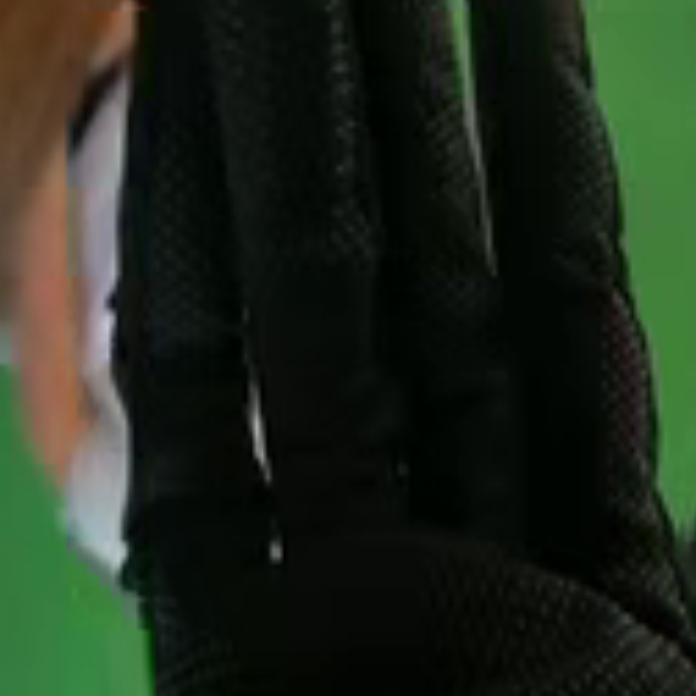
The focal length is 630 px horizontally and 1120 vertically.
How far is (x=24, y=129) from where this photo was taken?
0.373 m

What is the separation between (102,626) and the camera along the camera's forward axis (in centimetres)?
132.4

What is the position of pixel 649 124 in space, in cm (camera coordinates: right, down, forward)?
(68.2, -28.4, 132.5)

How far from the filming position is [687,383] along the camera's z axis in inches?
52.57

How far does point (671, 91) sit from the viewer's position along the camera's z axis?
1.331 m

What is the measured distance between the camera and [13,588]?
1.332m

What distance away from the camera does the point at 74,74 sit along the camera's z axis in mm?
392

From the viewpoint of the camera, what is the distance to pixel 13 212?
39.8 cm

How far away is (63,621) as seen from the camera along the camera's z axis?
132.8cm

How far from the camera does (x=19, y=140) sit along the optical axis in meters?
0.370
